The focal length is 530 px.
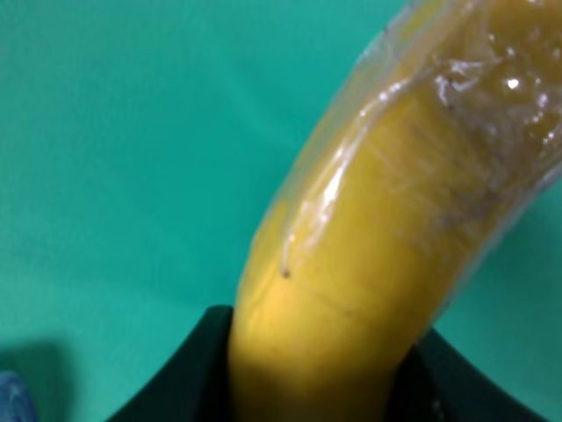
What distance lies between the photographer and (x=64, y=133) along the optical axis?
0.333 metres

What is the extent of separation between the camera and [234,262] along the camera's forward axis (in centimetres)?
32.8

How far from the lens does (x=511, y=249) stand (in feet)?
1.093

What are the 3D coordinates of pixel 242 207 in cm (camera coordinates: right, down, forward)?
(-2.3, 0.0, 33.3)

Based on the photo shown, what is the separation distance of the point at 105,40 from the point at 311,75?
0.133 metres

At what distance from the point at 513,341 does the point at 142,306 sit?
223mm

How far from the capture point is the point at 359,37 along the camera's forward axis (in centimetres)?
35.2

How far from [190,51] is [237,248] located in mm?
131

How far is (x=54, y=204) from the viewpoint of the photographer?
329mm

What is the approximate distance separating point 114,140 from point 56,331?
0.119 m

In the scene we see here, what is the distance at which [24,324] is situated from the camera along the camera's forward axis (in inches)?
12.37

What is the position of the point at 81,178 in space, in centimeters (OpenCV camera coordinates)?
(-12.2, -1.8, 33.0)

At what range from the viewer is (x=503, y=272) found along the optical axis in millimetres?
330

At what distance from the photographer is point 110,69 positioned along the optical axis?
341 mm

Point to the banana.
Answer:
(377,256)
